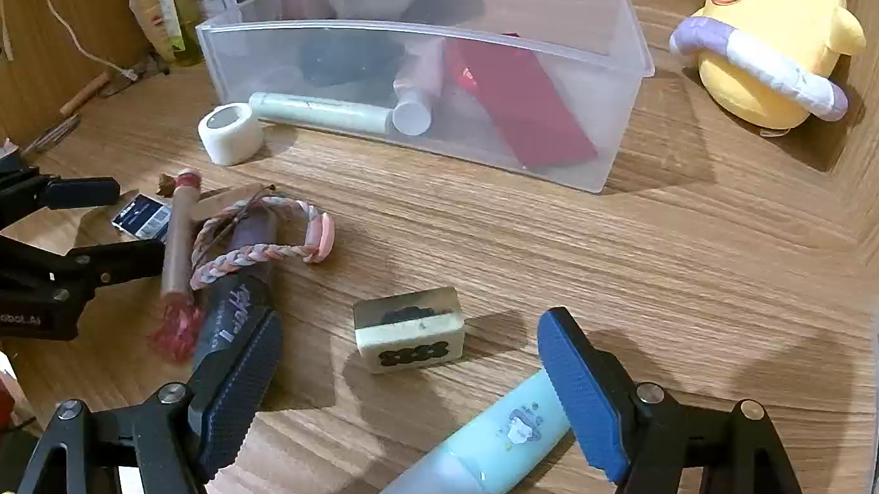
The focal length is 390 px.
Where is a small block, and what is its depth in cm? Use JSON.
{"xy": [410, 328], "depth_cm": 11.6}
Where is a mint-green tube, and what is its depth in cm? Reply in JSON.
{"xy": [479, 458], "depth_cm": 9.3}
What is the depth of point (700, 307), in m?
0.132
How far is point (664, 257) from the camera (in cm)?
15.3
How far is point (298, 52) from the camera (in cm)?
19.8
